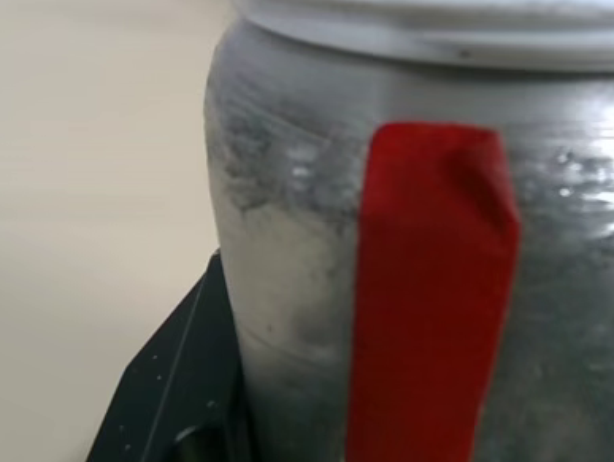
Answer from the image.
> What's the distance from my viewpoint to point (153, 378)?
It's 6.5 centimeters away.
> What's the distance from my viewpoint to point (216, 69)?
It's 6.2 centimeters away.
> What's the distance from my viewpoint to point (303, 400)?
It's 5.9 centimeters away.
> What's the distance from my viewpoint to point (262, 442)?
It's 6.6 centimeters away.
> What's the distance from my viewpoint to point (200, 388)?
It's 6.3 centimeters away.
